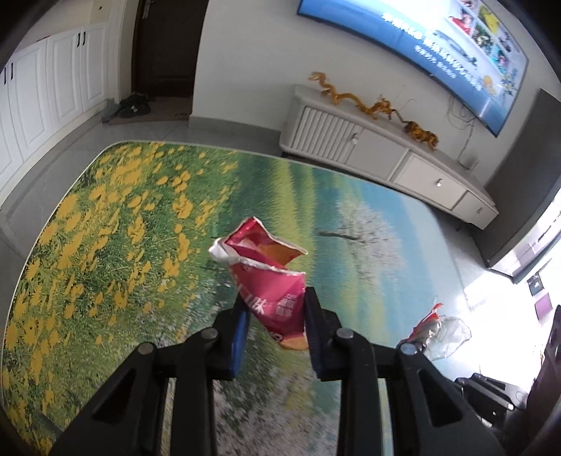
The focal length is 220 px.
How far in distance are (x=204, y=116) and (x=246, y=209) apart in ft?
4.16

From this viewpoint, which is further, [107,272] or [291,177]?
[291,177]

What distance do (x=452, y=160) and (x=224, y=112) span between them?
162.2 centimetres

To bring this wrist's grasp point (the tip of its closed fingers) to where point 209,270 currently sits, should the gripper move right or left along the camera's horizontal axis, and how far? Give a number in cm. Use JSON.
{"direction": "left", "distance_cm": 5.7}

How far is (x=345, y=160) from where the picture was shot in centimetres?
101.1

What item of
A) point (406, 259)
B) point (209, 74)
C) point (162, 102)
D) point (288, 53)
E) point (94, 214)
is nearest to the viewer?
point (94, 214)

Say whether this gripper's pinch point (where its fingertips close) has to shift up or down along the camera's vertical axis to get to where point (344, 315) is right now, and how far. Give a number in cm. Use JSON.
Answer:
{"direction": "down", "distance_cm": 3.5}

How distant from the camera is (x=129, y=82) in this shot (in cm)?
129.8

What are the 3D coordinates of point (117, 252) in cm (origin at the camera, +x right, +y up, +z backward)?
(-14.7, -1.5, -15.7)

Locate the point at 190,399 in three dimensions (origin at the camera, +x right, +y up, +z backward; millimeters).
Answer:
(-24, -45, -43)

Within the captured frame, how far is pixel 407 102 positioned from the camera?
0.91 m

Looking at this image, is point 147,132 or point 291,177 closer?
point 291,177

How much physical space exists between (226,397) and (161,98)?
2232mm

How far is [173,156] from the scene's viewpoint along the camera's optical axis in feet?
0.83

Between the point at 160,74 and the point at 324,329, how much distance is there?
224.1 centimetres

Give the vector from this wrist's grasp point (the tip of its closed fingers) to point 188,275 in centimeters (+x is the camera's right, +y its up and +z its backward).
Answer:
(-7.3, 0.2, -3.4)

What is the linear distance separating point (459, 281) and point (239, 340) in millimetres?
343

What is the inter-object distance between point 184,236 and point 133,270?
59 mm

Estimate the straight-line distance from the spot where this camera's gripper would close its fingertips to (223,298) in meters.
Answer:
0.05

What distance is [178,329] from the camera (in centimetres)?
13.6

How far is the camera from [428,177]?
1010 millimetres

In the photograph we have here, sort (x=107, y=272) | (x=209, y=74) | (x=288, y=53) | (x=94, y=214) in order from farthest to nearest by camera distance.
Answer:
(x=209, y=74) → (x=288, y=53) → (x=94, y=214) → (x=107, y=272)

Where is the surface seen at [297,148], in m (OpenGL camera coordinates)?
(0.095, 0.428, -0.988)

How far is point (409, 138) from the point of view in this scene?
3.067ft

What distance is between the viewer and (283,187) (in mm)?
260

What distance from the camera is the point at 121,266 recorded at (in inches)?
5.95

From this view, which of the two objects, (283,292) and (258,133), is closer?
(283,292)
